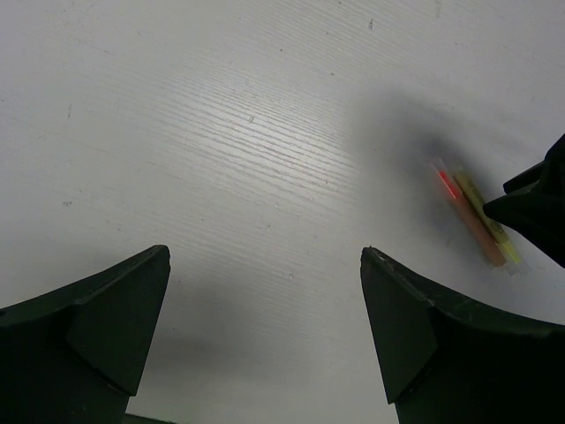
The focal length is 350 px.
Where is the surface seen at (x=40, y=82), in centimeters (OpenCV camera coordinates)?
(-16.1, -9.1, 23.4)

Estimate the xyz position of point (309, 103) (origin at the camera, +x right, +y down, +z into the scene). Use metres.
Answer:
(0.026, -0.087, 0.271)

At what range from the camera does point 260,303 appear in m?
0.270

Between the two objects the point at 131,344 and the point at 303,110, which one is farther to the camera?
the point at 303,110

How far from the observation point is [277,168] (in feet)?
0.879

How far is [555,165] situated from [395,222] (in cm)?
12.0

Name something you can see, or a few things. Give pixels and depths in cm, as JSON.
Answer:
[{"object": "highlighters", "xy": [477, 225], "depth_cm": 29.7}]

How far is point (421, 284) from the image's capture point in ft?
0.326

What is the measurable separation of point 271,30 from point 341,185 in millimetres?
130

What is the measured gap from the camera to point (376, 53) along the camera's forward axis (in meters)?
0.279

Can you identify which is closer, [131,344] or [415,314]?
[415,314]

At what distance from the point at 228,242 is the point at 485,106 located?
252 mm

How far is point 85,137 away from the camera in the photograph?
0.790 ft

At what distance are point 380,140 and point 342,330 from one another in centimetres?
15.9

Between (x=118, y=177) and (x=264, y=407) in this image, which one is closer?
(x=118, y=177)

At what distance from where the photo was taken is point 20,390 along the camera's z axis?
66mm

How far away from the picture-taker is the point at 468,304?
3.35 inches

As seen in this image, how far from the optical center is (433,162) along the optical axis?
11.55 inches
